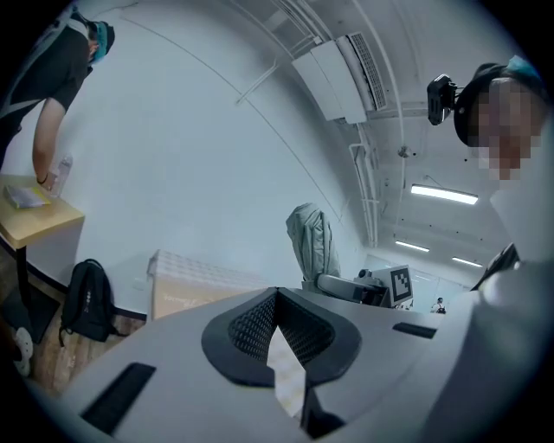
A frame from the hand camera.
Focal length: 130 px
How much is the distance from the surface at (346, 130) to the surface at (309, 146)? 1037mm
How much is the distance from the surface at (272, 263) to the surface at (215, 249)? 705mm
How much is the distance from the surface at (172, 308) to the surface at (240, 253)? 835mm
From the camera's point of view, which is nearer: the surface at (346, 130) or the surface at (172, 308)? the surface at (172, 308)
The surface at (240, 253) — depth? 1181mm
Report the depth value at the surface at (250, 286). 917mm
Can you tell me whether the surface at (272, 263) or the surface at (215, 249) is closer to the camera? the surface at (215, 249)
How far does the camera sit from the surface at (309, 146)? 1525mm
